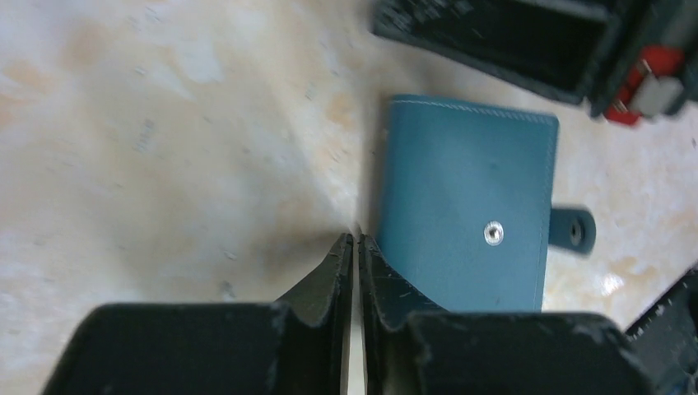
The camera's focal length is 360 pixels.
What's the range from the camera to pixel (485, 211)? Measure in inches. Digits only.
5.7
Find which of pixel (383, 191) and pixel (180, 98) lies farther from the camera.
pixel (383, 191)
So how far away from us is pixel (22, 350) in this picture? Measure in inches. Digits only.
4.5
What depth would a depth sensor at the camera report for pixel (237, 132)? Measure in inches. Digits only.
5.2
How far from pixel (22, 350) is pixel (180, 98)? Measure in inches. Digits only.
3.8
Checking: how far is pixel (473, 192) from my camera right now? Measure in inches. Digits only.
5.6
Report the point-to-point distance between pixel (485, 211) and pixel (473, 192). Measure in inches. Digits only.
0.4
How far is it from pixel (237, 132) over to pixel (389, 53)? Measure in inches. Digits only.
2.9
